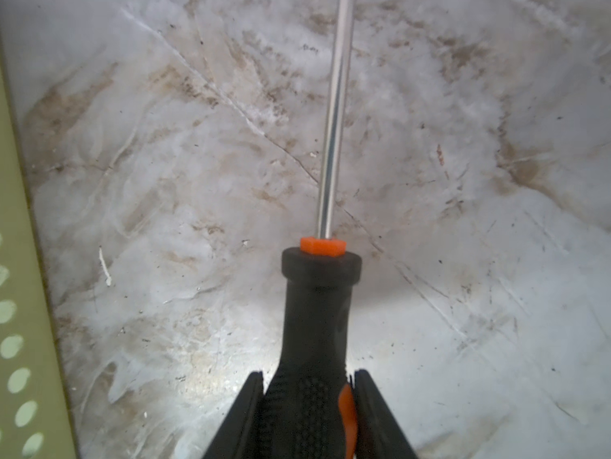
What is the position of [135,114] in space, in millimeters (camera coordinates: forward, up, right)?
(135, 53, -83)

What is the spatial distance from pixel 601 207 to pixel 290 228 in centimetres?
15.4

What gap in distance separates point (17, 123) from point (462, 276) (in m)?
0.232

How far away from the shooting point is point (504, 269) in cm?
13.6

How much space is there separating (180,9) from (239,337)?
15.3 centimetres

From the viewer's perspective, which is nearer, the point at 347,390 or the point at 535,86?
the point at 347,390

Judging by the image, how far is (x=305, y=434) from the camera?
0.244 feet

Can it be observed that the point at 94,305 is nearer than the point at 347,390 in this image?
No

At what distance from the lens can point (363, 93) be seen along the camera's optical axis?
0.131 m

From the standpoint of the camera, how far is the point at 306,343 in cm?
7.8

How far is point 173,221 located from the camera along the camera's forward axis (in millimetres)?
139

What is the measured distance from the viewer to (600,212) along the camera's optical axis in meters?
0.133

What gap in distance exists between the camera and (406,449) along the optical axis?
0.201 feet

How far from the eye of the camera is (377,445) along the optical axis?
2.53 inches

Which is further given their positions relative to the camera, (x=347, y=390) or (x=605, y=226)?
(x=605, y=226)

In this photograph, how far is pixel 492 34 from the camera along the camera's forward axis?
12.7 centimetres

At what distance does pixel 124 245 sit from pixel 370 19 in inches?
6.26

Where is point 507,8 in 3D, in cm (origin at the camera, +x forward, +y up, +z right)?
(12.6, 9.7, 9.5)

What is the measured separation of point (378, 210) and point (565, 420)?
0.144 m

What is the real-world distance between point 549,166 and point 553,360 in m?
0.093

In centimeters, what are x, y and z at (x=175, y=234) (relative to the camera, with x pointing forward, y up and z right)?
(13.9, -0.2, -6.5)
